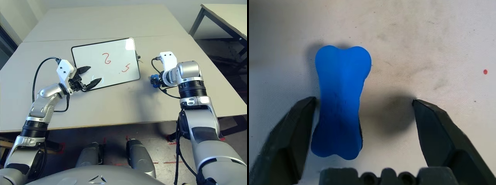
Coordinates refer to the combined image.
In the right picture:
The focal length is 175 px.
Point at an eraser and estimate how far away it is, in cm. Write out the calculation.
Location: (340, 102)
Edges: (339, 155), (343, 49)
Apparent span = sqrt((343 - 339)^2 + (155 - 49)^2) = 106 px
Real span: about 6.5 cm
Depth = focal length * real span / apparent span = 175 * 6.5 / 106 = 10.7 cm
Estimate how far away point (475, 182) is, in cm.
6.9
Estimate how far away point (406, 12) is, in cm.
11.0
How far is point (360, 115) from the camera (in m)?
0.122
